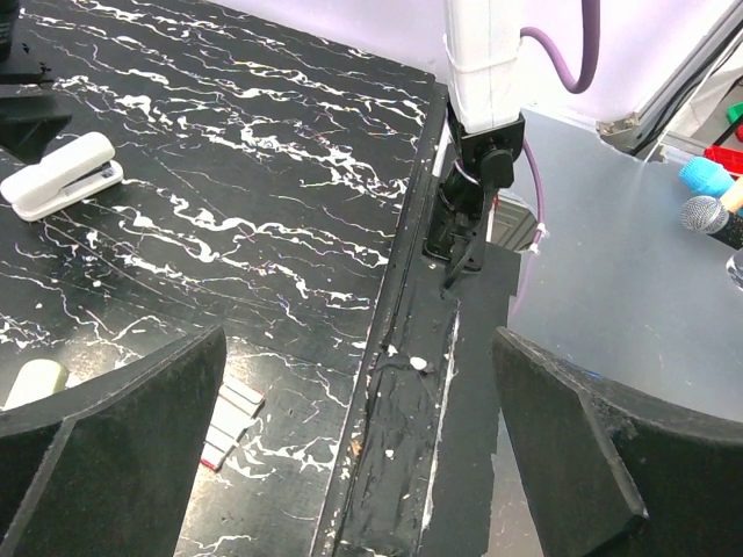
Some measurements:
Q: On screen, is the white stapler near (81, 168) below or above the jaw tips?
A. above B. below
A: A
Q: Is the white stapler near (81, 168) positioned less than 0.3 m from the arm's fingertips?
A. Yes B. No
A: B
